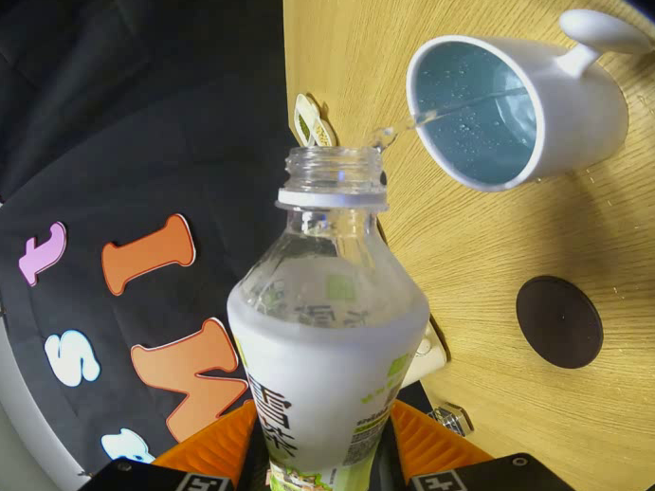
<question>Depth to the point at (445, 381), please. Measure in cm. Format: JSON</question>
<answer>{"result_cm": 54}</answer>
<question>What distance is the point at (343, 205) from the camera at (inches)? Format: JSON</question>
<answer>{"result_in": 3}</answer>
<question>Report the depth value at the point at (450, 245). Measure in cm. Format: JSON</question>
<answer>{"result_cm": 41}</answer>
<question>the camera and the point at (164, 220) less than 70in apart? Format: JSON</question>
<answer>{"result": true}</answer>
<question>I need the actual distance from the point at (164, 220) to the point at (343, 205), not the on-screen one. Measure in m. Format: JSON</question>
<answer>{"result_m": 0.85}</answer>
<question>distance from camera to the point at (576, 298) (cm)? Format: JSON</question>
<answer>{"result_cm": 23}</answer>
